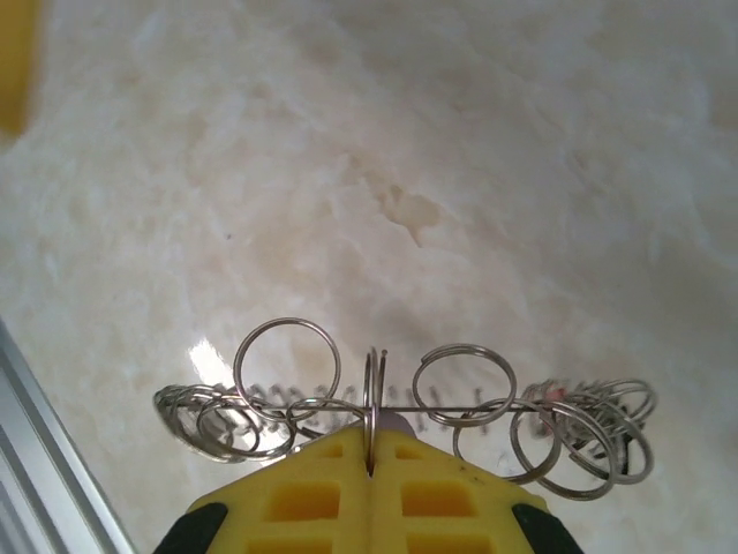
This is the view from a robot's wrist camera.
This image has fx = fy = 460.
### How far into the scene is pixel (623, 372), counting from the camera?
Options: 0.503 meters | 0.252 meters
0.252 meters

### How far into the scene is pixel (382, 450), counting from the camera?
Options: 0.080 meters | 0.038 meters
0.080 meters

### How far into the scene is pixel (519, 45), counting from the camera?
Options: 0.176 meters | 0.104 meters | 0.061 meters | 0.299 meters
0.299 meters

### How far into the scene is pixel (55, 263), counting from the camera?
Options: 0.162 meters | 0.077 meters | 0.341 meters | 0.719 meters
0.341 meters

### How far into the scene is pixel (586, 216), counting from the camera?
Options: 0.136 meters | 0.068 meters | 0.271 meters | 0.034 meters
0.271 meters

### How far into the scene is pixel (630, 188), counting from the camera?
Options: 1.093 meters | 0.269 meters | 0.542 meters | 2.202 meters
0.269 meters

